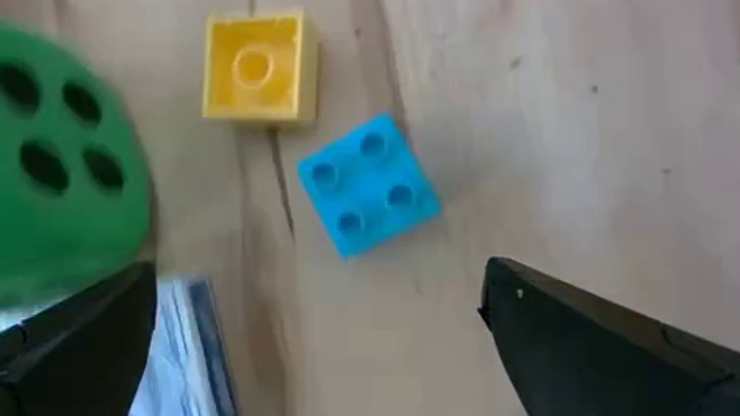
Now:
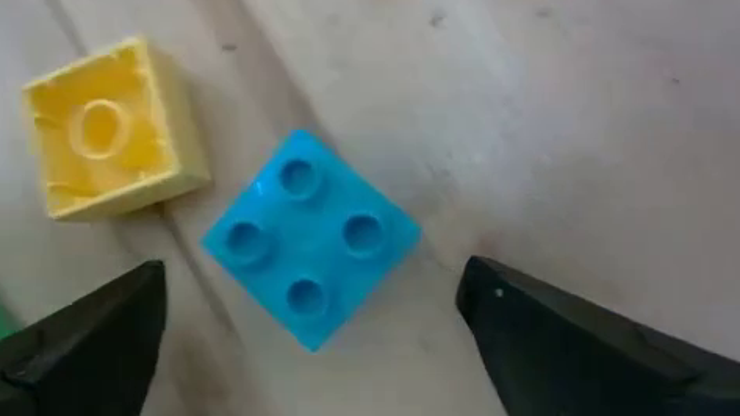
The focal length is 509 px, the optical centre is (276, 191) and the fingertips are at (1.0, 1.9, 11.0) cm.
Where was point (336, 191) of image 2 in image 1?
[394, 164]
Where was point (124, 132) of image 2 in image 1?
[267, 76]
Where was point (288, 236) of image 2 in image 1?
[352, 182]
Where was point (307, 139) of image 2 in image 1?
[387, 122]
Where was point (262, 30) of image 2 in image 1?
[388, 27]
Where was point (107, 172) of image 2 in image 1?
[247, 97]
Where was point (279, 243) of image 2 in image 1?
[345, 184]
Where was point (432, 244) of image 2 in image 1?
[448, 223]
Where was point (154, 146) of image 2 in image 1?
[284, 93]
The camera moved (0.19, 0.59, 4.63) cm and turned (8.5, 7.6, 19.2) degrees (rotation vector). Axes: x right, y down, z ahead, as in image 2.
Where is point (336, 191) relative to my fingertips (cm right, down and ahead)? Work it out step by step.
In image 1: (394, 164)
Lens distortion: small
Without the rotation = (394, 164) rotated by (-8.5, -7.6, -19.2) degrees = (323, 213)
Disparity in y = 213 − 191 = 22 px
Pixels from centre = 213 − 191 = 22 px
Depth = (focal length × move down − pixels from centre × move ahead) / disparity = (509 × 0.59 − 22 × 4.63) / 22 = (300.31 − 101.86) / 22 = 198.45 / 22 = 9.0 cm
Right of the camera = (x − centre x) × depth / focal length = (336 − 276) × 9.0 / 509 = 1.1 cm
Down from the camera = (y − centre y) × depth / focal length = (191 − 191) × 9.0 / 509 = 0.0 cm
From the fingertips = (right, down, depth) − fingertips = (1.1, 0.0, 9.0) − (1.0, 1.9, 11.0) = (0.1, -1.9, -2.0) cm
Between the fingers? no
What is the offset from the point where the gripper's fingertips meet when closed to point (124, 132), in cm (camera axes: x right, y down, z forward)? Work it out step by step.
In image 1: (267, 76)
Lens distortion: small
Without the rotation = (267, 76) rotated by (-8.5, -7.6, -19.2) degrees = (176, 171)
Disparity in x = 176 − 124 = 52 px
Pixels from centre = 176 − 276 = -100 px
Depth = (focal length × move right − pixels from centre × move ahead) / disparity = (509 × 0.19 − (-100) × 4.63) / 52 = (96.71 − (-463)) / 52 = 559.71 / 52 = 10.8 cm
Right of the camera = (x − centre x) × depth / focal length = (124 − 276) × 10.8 / 509 = -3.2 cm
Down from the camera = (y − centre y) × depth / focal length = (132 − 191) × 10.8 / 509 = -1.3 cm
From the fingertips = (right, down, depth) − fingertips = (-3.2, -1.3, 10.8) − (1.0, 1.9, 11.0) = (-4.2, -3.2, -0.2) cm
Between the fingers? no
